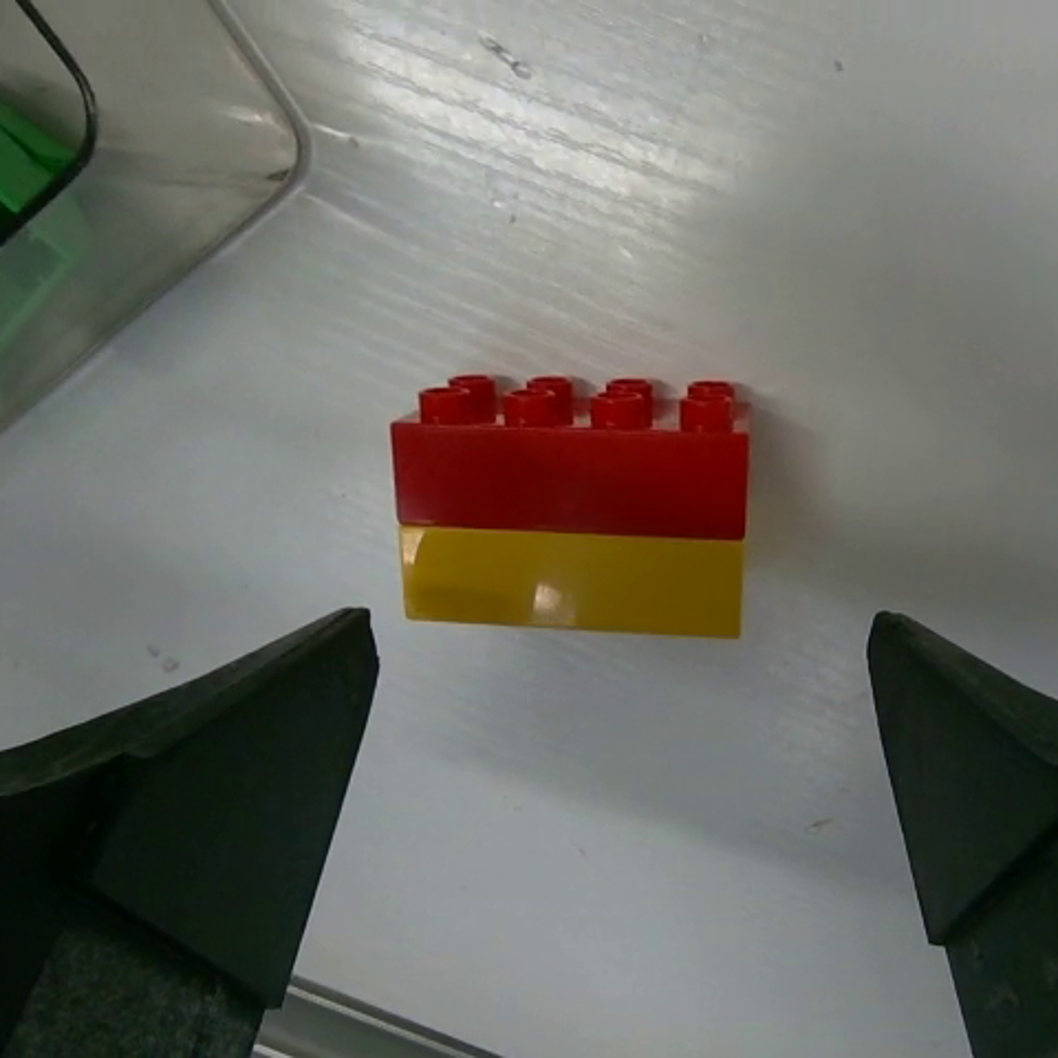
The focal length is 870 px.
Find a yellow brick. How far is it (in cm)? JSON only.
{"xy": [660, 585], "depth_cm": 15.6}
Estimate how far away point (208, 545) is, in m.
0.199
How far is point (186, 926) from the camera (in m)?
0.091
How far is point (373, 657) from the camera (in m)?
0.152
